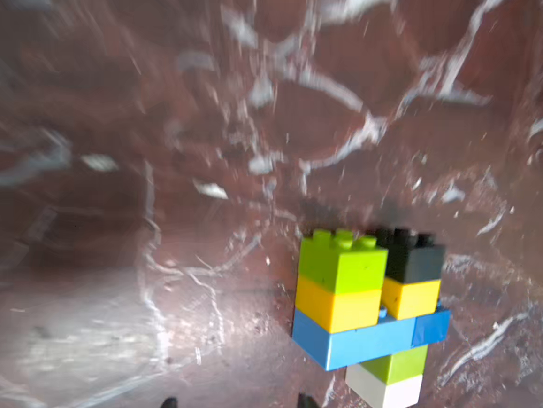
(1) Tell me how far into the scene the spot at pixel (347, 96) sits, measured from the camera. No need to be exact.
Solution: about 18 centimeters
(2) Does the gap between the lens and the spot at pixel (123, 165) exceed 9 centimeters? Answer yes or no.
Solution: yes
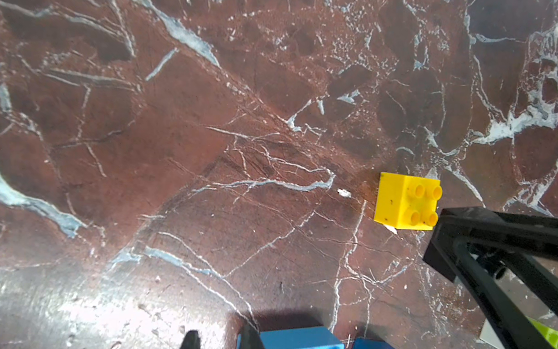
(3) Tell me how far into the scene the spot at pixel (321, 57) sits, measured from the camera. No need to be exact.
Solution: about 19 centimeters
(4) Does the gap between the lens and the spot at pixel (378, 312) exceed 50 centimeters? Answer yes or no.
Solution: no
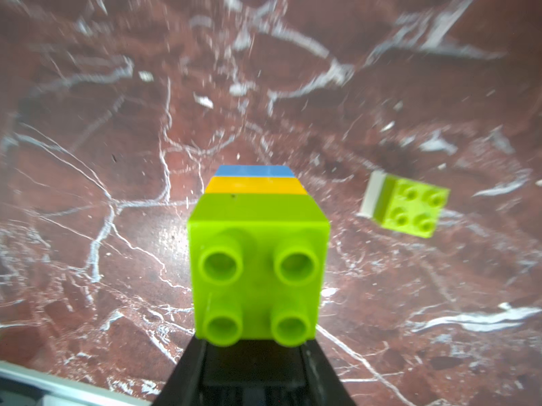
(5) Tell me how far into the scene the spot at pixel (446, 362) sits, measured from the camera. No need to be exact.
Solution: about 23 centimeters
(6) Does the gap between the lens and the spot at pixel (141, 196) exceed 9 centimeters? Answer yes or no.
Solution: yes
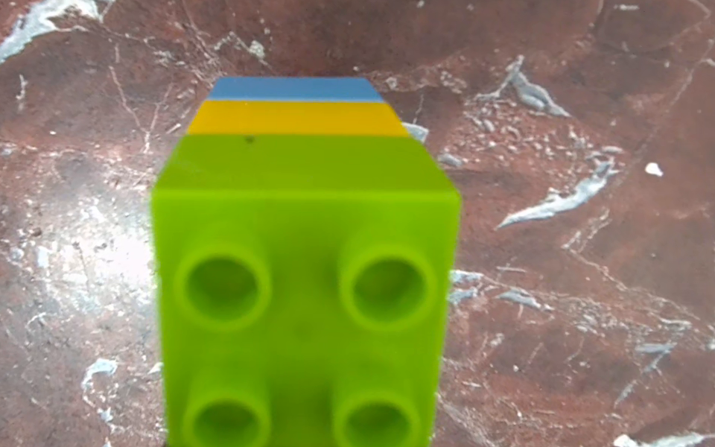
(7) Tell me how far into the scene the spot at pixel (150, 418) sits, measured from the camera. No need to be exact.
Solution: about 18 centimeters
(8) Does the gap between the lens and the spot at pixel (246, 429) exceed 3.5 centimeters? Answer yes or no.
Solution: yes
